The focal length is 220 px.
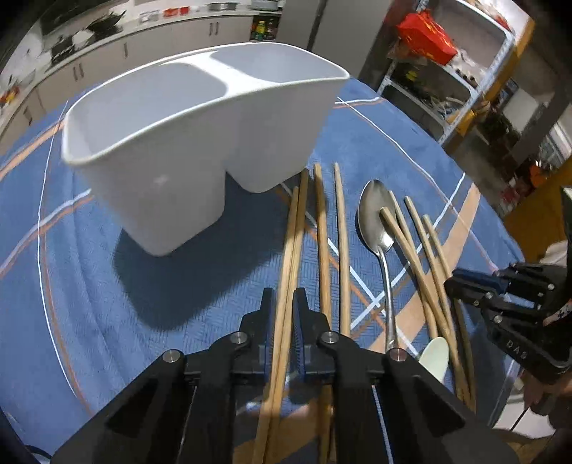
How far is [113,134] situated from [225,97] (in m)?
0.08

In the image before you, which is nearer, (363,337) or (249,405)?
(249,405)

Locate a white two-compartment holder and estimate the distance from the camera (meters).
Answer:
(171, 142), 0.066 meters

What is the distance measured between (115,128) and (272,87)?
0.09m

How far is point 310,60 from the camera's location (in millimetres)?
116

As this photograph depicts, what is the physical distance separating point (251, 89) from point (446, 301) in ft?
0.68

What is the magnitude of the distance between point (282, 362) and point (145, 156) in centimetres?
12.2

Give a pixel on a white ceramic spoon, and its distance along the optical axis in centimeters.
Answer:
[434, 357], 11.6 centimeters

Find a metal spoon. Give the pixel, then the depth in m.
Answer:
(371,217), 0.161 m

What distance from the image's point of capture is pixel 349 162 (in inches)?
8.01

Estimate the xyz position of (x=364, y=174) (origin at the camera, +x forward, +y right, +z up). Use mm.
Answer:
(200, 78, 63)

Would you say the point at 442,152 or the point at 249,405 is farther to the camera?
the point at 442,152

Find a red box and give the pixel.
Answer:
(425, 30)

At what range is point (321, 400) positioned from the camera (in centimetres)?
10.6

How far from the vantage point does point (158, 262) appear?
0.12 m

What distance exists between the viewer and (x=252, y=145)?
0.354ft

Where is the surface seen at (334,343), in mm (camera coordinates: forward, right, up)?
(74, 18, -39)

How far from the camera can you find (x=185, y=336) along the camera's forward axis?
0.359ft

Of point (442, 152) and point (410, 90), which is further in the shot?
point (410, 90)

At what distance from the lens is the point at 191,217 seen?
0.12 m

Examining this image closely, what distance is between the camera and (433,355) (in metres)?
0.12
